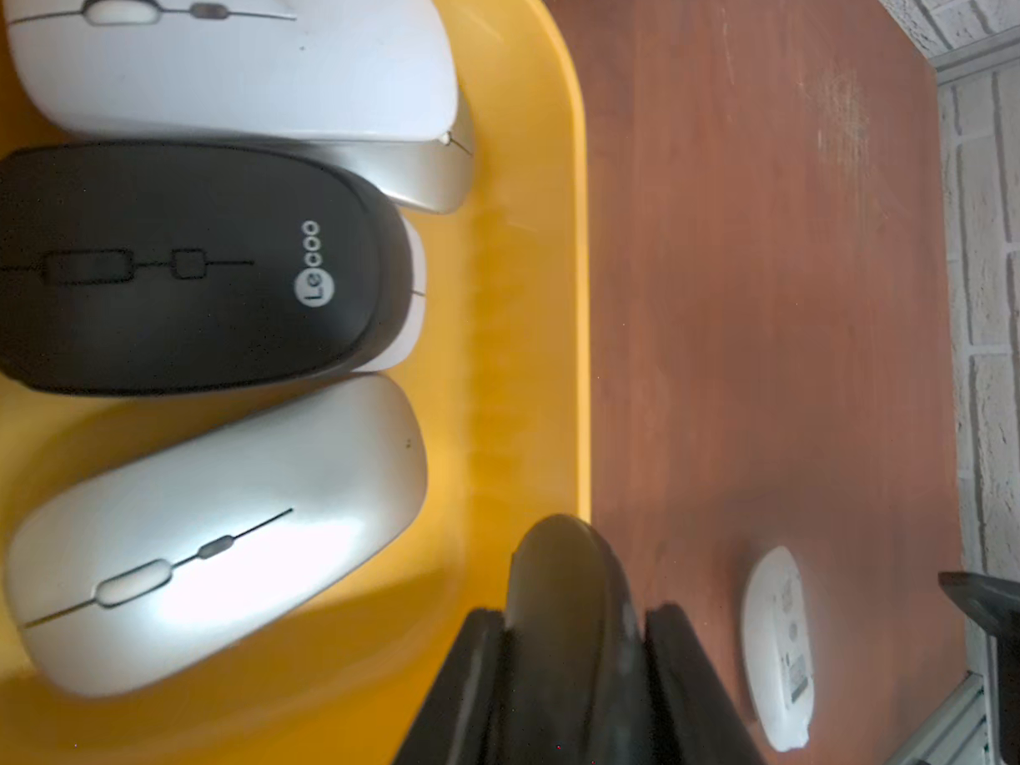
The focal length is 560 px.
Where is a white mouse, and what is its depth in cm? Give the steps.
Pixel: (165, 557)
Edges: (183, 443), (259, 627)
Span in pixels = √((259 − 183)² + (627 − 443)²) = 199 px
Real span ≈ 5.3 cm
Distance from the camera = focal length × real span ÷ span in pixels = 560 × 5.3 ÷ 199 = 14.9 cm
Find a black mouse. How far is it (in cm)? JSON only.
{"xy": [153, 265], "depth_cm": 12.7}
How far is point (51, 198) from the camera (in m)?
0.122
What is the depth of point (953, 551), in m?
0.657
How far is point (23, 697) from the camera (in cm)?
14.2
